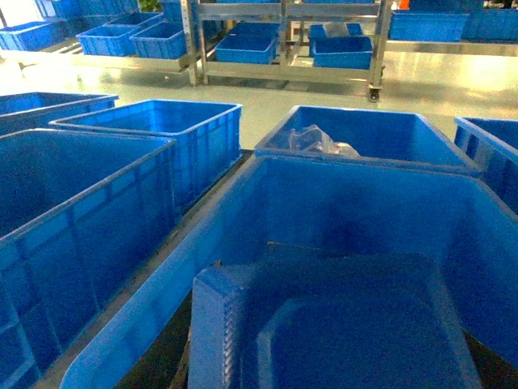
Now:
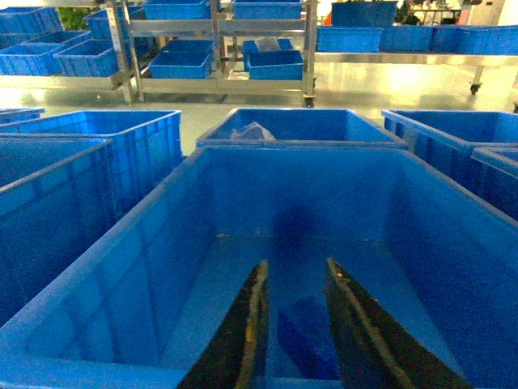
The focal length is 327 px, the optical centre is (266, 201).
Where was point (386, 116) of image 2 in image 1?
[459, 124]
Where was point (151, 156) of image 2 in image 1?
[211, 151]
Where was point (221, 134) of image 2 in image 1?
[279, 135]
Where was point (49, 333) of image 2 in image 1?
[111, 369]
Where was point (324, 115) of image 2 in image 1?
[389, 119]
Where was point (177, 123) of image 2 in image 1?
[238, 117]
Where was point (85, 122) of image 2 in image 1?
[153, 110]
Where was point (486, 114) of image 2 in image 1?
out of view
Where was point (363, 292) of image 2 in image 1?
on the gripper
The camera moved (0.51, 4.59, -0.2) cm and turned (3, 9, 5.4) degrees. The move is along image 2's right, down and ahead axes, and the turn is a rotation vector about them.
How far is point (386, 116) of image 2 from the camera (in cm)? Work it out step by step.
Match in image 1: (459, 124)
Lens distortion: small
With the camera's turn undone = (459, 124) rotated by (-3, -9, -5.4) degrees = (387, 133)
Disparity in y = 133 - 116 = 17 px
Pixels from centre = 133 - 201 = -68 px
Depth = (focal length · move down - pixels from centre · move ahead) / disparity = (327 · 4.59 - (-68) · (-0.2)) / 17 = (1500.93 - 13.6) / 17 = 1487.33 / 17 = 87.5 cm
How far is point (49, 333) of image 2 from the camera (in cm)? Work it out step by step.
Match in image 1: (111, 369)
Lens distortion: small
With the camera's turn undone = (111, 369) rotated by (-3, -9, -5.4) degrees = (56, 427)
Disparity in y = 427 - 333 = 94 px
Pixels from centre = 427 - 201 = 226 px
Depth = (focal length · move down - pixels from centre · move ahead) / disparity = (327 · 4.59 - 226 · (-0.2)) / 94 = (1500.93 - (-45.2)) / 94 = 1546.13 / 94 = 16.4 cm
